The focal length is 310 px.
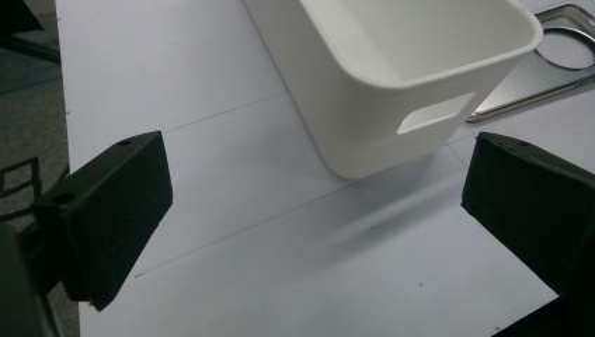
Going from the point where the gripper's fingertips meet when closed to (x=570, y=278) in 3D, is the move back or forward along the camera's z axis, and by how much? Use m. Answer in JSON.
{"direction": "back", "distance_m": 0.048}

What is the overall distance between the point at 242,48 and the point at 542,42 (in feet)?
0.882

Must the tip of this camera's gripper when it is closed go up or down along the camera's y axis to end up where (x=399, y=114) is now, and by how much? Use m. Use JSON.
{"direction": "up", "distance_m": 0.020}

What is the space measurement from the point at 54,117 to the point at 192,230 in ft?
3.835

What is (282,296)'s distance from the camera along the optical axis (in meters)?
0.168

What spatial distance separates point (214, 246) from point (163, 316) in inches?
1.74

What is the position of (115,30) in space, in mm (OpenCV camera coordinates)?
(-168, -128, 280)

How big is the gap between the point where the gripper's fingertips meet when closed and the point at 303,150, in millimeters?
108

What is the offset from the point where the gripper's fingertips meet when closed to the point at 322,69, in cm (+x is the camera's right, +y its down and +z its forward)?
(0.7, -4.3, 3.9)

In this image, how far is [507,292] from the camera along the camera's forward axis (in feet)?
0.556

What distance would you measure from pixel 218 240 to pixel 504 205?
151mm

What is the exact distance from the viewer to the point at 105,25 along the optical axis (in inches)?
11.12

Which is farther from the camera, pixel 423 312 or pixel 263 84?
pixel 263 84

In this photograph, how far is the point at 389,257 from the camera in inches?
7.04

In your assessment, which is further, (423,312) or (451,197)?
(451,197)

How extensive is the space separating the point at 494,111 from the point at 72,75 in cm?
34.1

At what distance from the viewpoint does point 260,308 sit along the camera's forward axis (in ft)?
0.543

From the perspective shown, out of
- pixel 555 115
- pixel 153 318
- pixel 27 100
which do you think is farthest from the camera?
pixel 27 100

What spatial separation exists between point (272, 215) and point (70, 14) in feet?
0.943

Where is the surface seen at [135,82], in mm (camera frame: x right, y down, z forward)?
(-132, -71, 247)

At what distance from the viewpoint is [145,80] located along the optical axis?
248mm

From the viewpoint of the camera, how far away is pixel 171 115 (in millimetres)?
230

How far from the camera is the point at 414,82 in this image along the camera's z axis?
0.386 feet

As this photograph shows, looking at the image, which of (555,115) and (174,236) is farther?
(555,115)

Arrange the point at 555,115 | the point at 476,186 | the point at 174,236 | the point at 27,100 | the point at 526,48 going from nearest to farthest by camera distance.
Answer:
the point at 476,186, the point at 526,48, the point at 174,236, the point at 555,115, the point at 27,100

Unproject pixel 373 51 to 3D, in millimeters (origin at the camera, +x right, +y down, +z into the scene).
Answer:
(65, -100, 257)

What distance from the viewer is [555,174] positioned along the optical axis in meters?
0.061
